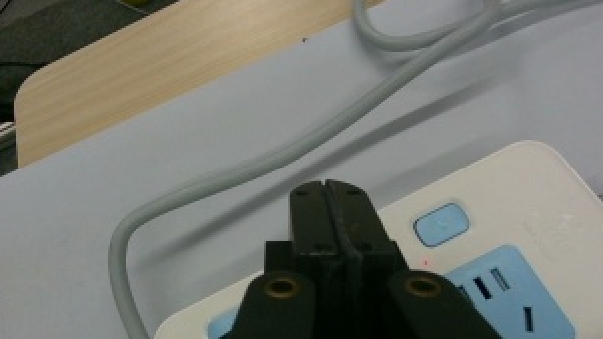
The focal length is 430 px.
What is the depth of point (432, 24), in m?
0.221
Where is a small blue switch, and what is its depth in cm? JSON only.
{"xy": [440, 224], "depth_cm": 15.4}
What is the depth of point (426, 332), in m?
0.060
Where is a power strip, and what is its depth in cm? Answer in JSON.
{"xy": [508, 226], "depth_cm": 14.8}
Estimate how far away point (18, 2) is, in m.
1.434
